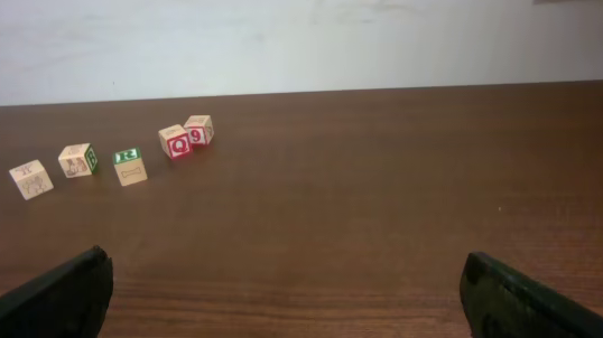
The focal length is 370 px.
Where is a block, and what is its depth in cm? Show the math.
Position in the image: (30, 176)
Endpoints: (23, 164), (38, 193)
Span in pixels = √((38 - 23)² + (193 - 164)²) = 33 px
Actual span ≈ 3.7 cm
Distance from the camera = focal length × actual span / span in pixels = 370 × 3.7 / 33 = 41.5 cm
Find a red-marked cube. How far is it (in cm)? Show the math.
Position in the image: (172, 135)
Endpoints: (170, 126), (180, 156)
Span in pixels = √((180 - 170)² + (156 - 126)²) = 32 px
Actual span ≈ 4.1 cm
Distance from the camera = focal length × actual span / span in pixels = 370 × 4.1 / 32 = 47.4 cm
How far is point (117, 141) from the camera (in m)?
0.522
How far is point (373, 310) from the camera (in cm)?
26.5
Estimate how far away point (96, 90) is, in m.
0.651
